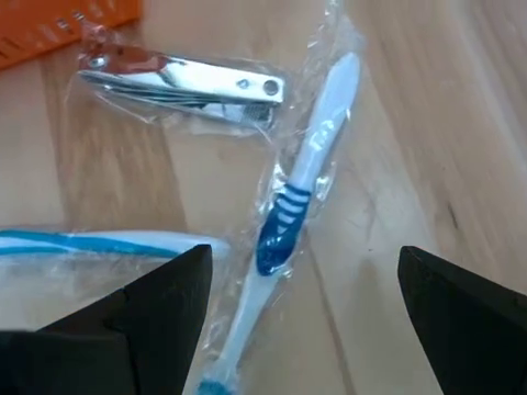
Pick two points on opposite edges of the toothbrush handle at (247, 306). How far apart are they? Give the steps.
Real size ≈ 3.1 cm
Opposite edges: (221, 359), (262, 276)
Size in the image = sqrt((262 - 221)^2 + (359 - 276)^2) = 93 px
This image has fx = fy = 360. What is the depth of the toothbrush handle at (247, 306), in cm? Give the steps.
Depth = focal length * real size / size in the image = 360 * 3.1 / 93 = 12.0 cm
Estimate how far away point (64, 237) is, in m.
0.12
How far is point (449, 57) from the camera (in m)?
0.14
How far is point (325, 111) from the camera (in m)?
0.13
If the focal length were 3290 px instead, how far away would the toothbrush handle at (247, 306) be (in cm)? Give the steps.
Depth = focal length * real size / size in the image = 3290 * 3.1 / 93 = 109.7 cm
